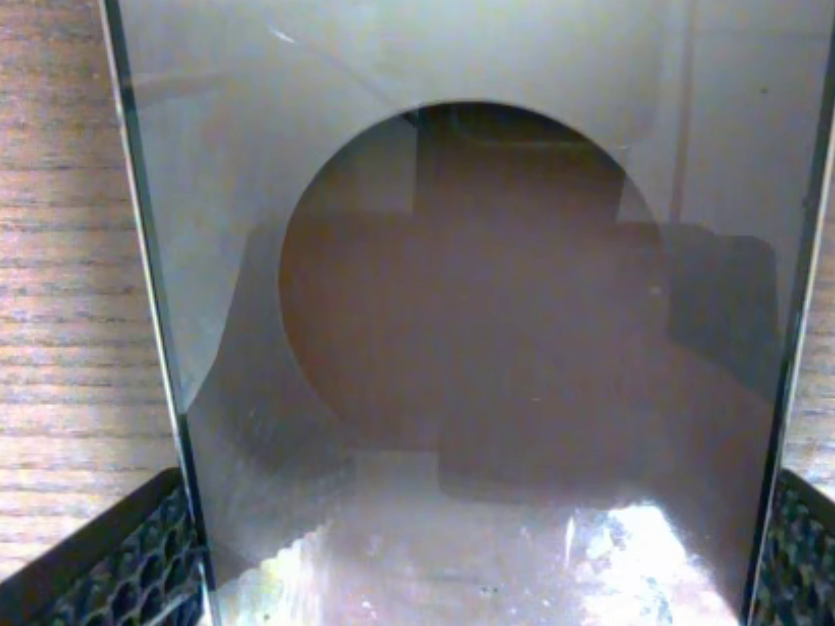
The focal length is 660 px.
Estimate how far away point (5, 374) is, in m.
0.092
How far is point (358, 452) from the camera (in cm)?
8.8
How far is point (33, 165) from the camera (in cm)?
8.2
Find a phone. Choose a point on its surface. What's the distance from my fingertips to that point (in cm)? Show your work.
Where the fingertips would meet: at (475, 511), depth ≈ 9.5 cm
Phone: at (480, 114), depth ≈ 7.5 cm
Ahead = object depth - fingertip depth = 7.5 - 9.5 = -2.0 cm
Right of the fingertips ≈ 0.1 cm
Down from the fingertips ≈ -5.2 cm
Distance = √(ahead² + right² + down²) = √((-2.0)² + 0.1² + (-5.2)²) = 5.6 cm
